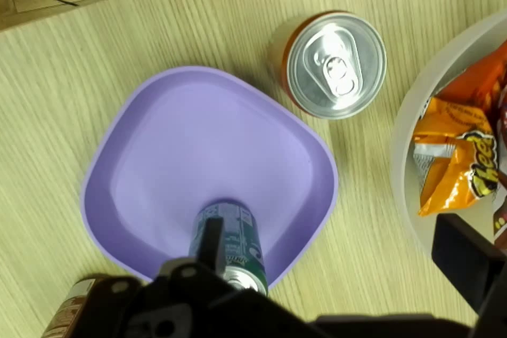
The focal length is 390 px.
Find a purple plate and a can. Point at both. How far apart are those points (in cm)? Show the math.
Purple plate: pixel (204, 143), depth ≈ 32.3 cm
Can: pixel (327, 47), depth ≈ 20.5 cm
Gap across the image ≈ 8.9 cm
Depth gap = 32.3 − 20.5 = 11.8 cm
Distance = √(gap across the image² + depth gap²) = √(8.9² + 11.8²) = 14.8 cm
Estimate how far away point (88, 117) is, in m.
0.31
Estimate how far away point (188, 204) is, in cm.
34.3
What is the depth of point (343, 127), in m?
0.33
